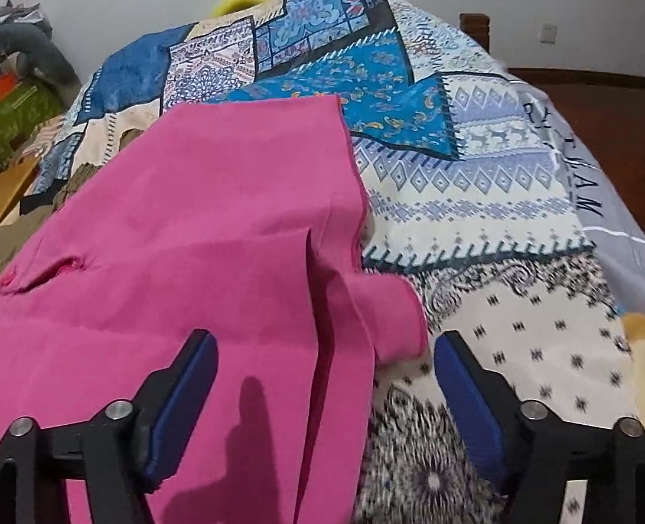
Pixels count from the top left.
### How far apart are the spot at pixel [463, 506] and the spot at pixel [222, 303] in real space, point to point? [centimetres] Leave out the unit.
15.1

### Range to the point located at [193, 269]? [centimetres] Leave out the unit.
15.6

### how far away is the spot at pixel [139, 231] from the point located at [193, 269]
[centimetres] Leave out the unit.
9.0

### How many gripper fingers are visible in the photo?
Two.

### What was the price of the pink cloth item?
The photo cannot tell.

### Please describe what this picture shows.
A pink piece of fabric, possibly a garment, lies on a patchwork-patterned bed covering, with two black gripper fingers with blue pads visible in the foreground.

